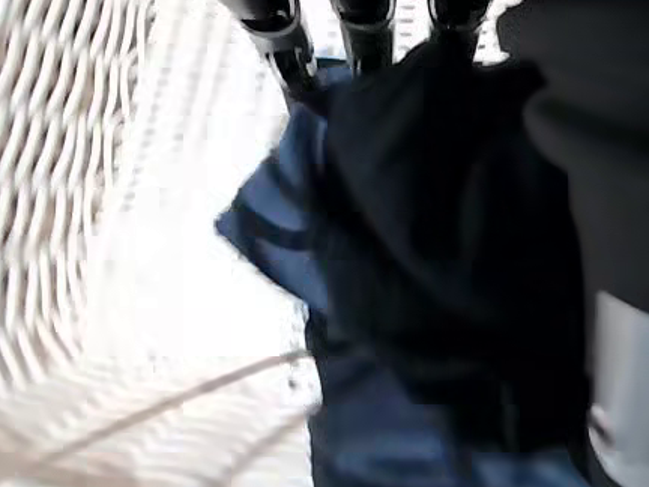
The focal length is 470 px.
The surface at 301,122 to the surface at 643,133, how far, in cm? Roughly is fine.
10 centimeters.
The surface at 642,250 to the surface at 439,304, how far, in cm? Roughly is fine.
6 centimeters.
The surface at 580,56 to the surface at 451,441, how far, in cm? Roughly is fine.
10 centimeters.
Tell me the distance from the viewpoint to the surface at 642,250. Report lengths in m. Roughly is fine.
0.06 meters.
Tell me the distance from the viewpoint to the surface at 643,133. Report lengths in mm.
49 millimeters.
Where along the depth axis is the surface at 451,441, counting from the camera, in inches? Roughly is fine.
5 inches.
